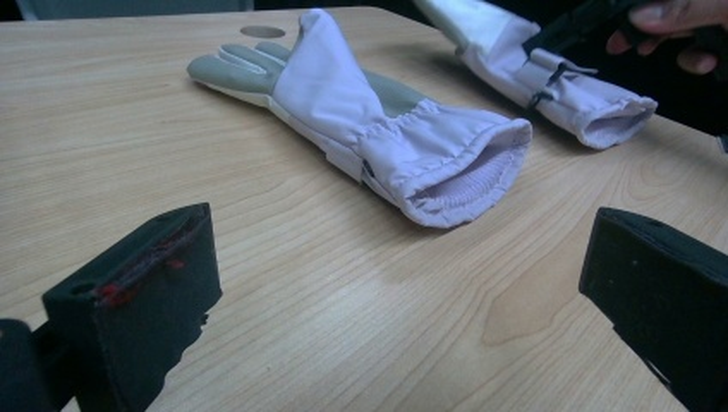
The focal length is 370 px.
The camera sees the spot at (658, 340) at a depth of 71 mm.
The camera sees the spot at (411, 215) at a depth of 176 mm.
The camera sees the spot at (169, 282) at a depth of 66 mm.
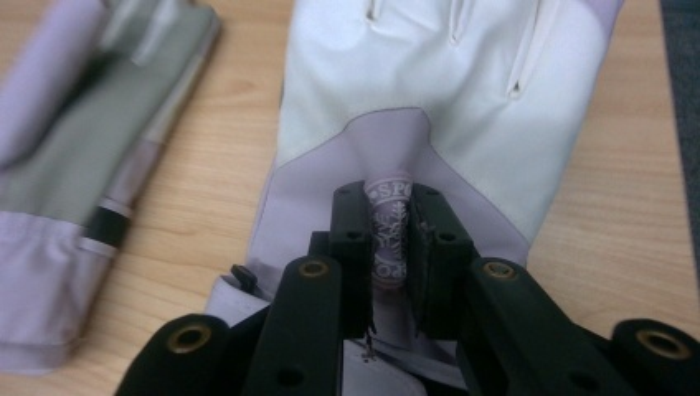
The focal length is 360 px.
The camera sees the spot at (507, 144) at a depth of 116 mm.
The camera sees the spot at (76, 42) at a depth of 180 mm.
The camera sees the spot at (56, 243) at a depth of 164 mm.
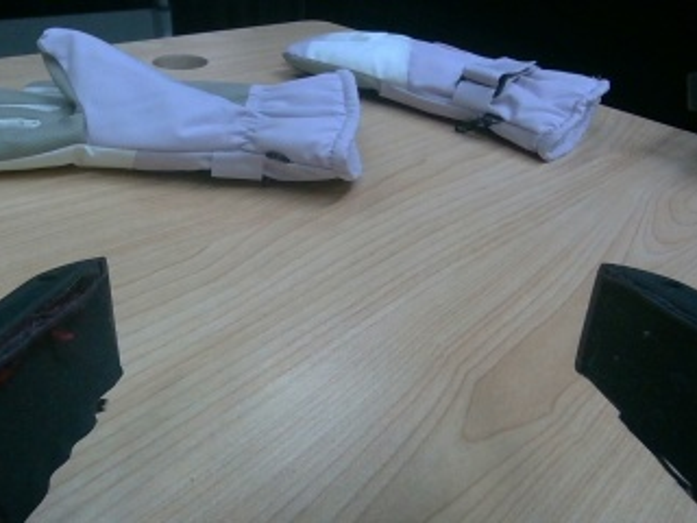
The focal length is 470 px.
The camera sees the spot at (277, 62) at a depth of 446 mm.
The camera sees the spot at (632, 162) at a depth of 335 mm.
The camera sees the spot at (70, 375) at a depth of 69 mm.
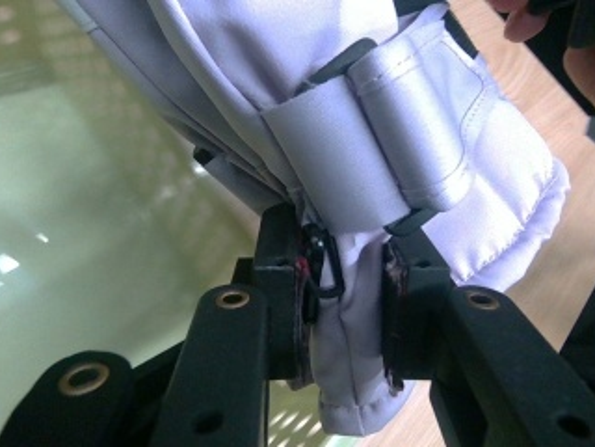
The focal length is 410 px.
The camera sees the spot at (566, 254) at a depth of 391 mm.
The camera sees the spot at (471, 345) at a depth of 62 mm.
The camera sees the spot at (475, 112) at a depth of 93 mm.
